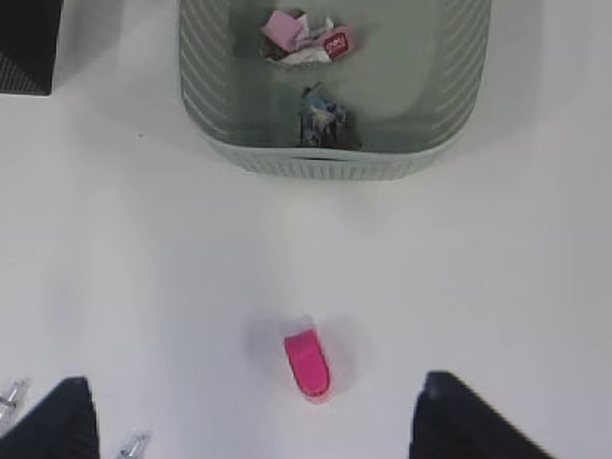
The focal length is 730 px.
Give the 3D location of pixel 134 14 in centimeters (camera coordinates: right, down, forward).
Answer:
(-11.2, -14.1, 47.1)

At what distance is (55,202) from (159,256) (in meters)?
0.076

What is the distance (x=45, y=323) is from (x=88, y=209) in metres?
0.075

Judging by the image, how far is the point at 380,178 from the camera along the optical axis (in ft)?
1.386

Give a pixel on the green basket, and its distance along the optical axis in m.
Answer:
(211, 94), 0.426 m

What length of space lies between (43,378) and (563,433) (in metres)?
0.298

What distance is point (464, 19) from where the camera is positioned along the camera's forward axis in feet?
1.342

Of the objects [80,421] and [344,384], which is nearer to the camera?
[80,421]

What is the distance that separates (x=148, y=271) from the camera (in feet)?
1.430

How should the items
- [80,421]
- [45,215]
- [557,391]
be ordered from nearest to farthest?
[80,421] → [557,391] → [45,215]

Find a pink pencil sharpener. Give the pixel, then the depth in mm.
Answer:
(308, 364), 388 mm

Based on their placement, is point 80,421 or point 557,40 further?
point 557,40

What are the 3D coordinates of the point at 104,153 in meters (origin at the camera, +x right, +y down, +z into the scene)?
(-0.127, -0.048, 0.453)

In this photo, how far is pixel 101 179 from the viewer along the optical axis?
0.449 metres

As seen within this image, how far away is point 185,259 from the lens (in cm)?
43.6

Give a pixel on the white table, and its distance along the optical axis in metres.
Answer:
(609, 287), 0.421 metres

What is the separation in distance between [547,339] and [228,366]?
180 millimetres

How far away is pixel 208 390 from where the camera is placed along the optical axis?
1.378ft

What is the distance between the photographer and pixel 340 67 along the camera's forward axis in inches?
17.90

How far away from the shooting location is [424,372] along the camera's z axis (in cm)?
41.6
